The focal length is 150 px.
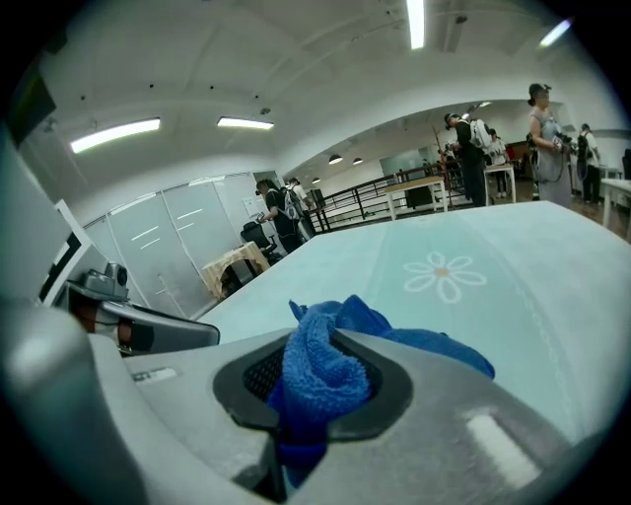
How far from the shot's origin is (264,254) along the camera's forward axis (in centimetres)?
303.2

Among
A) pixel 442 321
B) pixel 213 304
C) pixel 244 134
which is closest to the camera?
pixel 442 321

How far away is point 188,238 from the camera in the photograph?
225.1 centimetres

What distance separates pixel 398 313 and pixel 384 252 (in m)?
0.228

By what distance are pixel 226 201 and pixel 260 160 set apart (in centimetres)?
164.6

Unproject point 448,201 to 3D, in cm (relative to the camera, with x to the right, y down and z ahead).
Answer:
(286.9, -114.1, 252.8)

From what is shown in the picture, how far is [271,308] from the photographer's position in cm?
33.3

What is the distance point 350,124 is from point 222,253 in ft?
13.288

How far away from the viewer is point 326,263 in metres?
0.458

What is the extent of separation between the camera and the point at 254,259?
2277 mm

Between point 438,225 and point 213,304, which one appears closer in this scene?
point 438,225

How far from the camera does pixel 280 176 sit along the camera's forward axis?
4.112 metres

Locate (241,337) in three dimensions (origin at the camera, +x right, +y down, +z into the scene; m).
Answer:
(-0.157, 0.174, 0.262)

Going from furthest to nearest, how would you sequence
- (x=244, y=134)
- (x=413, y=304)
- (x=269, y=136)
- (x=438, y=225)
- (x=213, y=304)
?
(x=269, y=136)
(x=244, y=134)
(x=213, y=304)
(x=438, y=225)
(x=413, y=304)

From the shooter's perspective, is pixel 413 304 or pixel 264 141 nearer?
pixel 413 304

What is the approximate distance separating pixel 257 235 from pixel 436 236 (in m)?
3.318

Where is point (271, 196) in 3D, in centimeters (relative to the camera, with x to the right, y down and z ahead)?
(-62.8, -78.3, 191.5)

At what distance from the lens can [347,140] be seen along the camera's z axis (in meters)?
3.074

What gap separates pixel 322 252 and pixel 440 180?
2.479 meters

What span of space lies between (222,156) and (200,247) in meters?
2.170

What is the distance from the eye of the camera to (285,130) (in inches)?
134.53

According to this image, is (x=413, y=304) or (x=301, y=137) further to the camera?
(x=301, y=137)

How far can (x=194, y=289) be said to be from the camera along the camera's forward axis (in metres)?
2.267
